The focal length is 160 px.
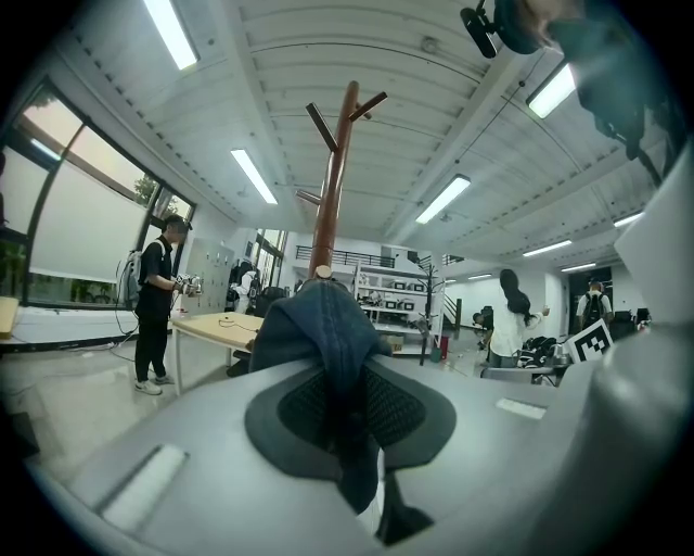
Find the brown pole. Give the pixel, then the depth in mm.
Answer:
(331, 185), 247 mm

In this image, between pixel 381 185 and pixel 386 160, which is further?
pixel 381 185

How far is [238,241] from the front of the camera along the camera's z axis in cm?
394.9

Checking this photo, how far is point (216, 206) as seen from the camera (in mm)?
2819

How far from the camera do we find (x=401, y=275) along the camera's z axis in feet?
11.46

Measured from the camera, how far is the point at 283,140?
61.44 inches

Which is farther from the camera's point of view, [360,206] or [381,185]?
[360,206]

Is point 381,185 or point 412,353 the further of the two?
point 412,353

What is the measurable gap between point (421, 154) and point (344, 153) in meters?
1.99

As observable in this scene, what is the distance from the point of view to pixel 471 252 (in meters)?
4.02

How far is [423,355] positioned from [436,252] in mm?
2983

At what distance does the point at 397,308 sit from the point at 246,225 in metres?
4.17

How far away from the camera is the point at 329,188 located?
0.25 meters

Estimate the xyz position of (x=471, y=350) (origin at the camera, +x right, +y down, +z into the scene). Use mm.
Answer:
(3406, 2024, 3644)

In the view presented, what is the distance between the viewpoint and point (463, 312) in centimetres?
551.2

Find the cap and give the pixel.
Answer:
[315,326]

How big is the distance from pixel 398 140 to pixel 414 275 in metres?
2.67

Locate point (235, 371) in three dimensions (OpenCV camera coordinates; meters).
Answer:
(-0.877, 0.752, 1.037)

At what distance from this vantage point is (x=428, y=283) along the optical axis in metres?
2.13
